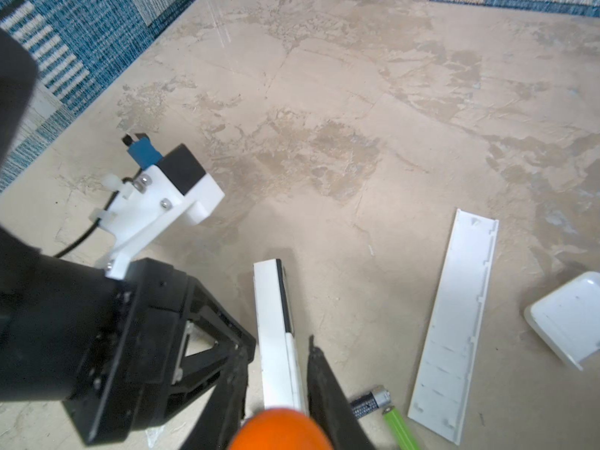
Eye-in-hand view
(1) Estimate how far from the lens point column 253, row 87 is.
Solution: 324 millimeters
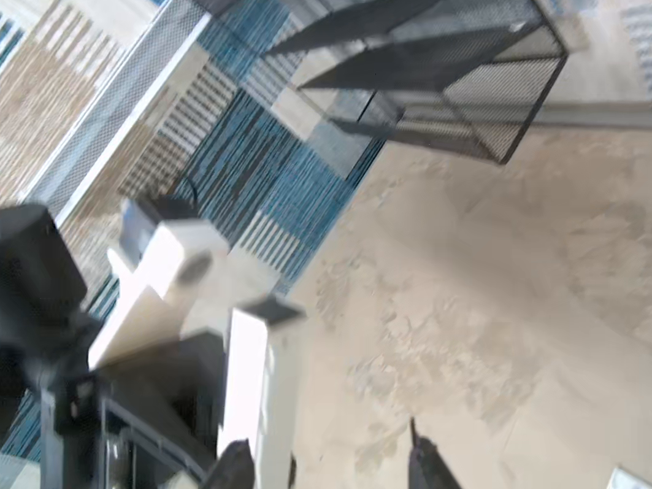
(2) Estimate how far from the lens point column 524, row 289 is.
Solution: 402 millimeters
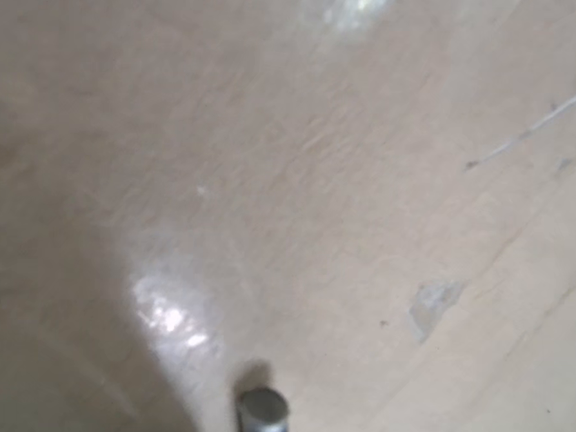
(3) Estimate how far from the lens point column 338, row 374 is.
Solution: 107 millimeters
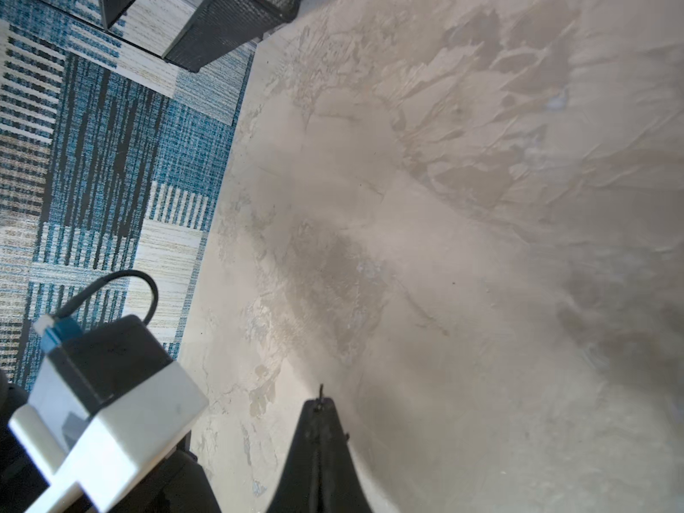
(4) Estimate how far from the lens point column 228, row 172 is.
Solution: 483 millimeters
